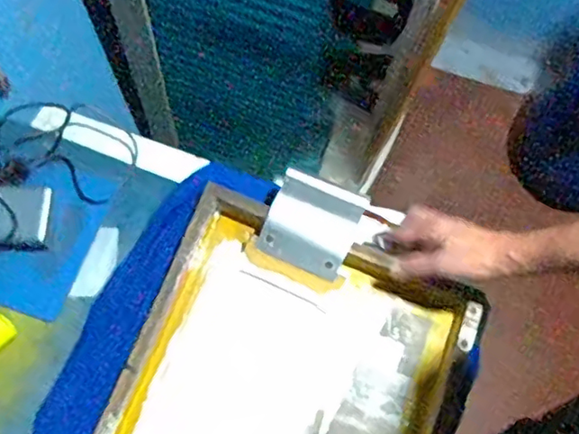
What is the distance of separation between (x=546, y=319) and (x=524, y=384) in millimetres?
76

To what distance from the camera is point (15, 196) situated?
702 millimetres

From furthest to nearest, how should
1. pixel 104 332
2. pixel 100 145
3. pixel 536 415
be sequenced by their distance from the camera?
pixel 100 145 → pixel 104 332 → pixel 536 415

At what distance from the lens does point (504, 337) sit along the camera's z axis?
2.142 ft

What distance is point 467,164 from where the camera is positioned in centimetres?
150.0

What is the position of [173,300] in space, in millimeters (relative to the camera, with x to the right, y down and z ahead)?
(-134, 96, 674)

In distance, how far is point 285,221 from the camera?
676 mm

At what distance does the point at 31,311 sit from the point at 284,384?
30.6cm

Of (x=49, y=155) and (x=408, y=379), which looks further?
(x=49, y=155)

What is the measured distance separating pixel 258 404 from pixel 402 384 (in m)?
0.165

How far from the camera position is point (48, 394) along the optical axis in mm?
647

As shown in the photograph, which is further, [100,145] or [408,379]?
[100,145]

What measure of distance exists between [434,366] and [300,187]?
25.7 cm

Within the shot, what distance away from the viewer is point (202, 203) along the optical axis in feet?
2.283

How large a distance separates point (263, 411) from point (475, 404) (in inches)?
9.46

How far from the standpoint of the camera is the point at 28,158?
0.739 meters

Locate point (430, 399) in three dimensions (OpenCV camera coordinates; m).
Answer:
(0.159, 0.205, 0.654)

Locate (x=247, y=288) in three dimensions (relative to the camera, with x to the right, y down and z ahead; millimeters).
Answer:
(-50, 85, 694)

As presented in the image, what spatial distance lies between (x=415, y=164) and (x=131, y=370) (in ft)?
3.545

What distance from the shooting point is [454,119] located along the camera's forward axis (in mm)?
1474

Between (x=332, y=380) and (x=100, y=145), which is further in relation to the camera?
(x=100, y=145)

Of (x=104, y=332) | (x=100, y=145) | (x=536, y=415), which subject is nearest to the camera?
(x=536, y=415)

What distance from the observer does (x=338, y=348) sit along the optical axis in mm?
679
